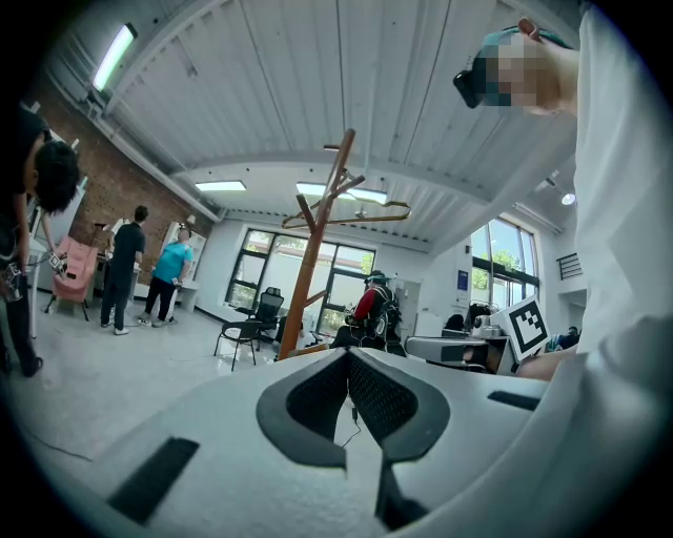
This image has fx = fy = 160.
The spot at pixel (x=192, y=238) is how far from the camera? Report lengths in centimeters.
318.4cm

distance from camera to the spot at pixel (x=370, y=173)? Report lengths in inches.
70.3in

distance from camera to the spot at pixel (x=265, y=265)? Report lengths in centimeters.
379.3cm

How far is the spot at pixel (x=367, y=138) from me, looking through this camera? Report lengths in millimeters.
1351mm

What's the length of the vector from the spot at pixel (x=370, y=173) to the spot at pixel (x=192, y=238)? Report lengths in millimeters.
4396mm

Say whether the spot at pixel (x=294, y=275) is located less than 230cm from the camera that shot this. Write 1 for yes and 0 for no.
0

